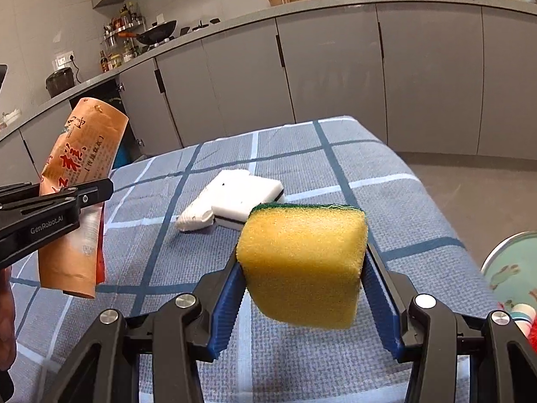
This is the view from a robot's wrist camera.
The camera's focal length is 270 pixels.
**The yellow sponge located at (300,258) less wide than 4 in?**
Yes.

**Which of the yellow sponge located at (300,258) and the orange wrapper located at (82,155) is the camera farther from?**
orange wrapper

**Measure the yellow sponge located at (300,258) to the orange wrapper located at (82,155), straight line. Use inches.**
7.5

